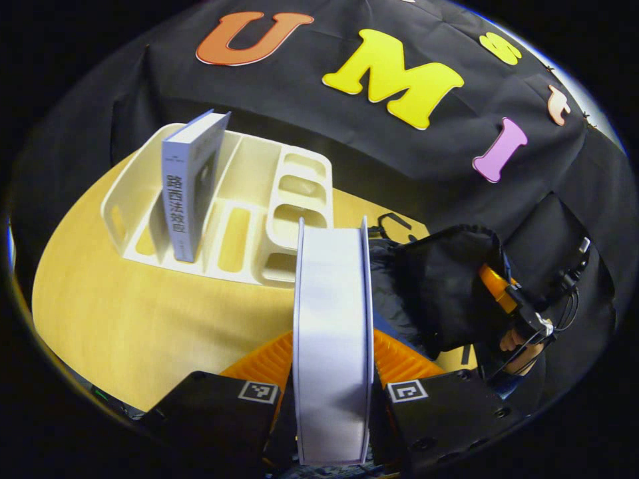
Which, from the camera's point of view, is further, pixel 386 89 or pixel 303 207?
pixel 386 89

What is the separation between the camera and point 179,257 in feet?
0.973

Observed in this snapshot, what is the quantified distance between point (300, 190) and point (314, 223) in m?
0.073

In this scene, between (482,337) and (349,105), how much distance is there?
0.680m

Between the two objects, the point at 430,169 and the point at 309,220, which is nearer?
the point at 309,220

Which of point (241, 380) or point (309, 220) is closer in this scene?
point (241, 380)

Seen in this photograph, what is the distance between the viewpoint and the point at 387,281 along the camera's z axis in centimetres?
46.8

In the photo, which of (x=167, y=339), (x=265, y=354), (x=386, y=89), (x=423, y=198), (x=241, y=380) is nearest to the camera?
(x=241, y=380)

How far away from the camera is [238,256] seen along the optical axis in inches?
14.31

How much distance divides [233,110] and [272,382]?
64.1 centimetres

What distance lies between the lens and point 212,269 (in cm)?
32.1

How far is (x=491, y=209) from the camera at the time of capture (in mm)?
607

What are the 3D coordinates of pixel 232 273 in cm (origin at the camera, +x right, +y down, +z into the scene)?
(-14.9, 6.4, 33.4)

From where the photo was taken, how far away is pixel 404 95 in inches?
16.49

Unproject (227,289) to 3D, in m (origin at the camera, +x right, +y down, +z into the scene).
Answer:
(-0.151, 0.092, 0.311)

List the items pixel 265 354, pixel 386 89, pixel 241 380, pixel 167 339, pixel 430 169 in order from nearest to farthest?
pixel 241 380, pixel 265 354, pixel 167 339, pixel 386 89, pixel 430 169

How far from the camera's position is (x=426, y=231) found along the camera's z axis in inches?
30.21

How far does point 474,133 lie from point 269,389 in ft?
2.610

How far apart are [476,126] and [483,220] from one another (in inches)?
16.48

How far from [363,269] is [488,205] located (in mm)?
815

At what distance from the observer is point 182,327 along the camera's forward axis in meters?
0.236

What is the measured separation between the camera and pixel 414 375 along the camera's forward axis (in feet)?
0.238

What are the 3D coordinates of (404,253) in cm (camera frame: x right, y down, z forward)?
(19.1, 3.5, 44.5)
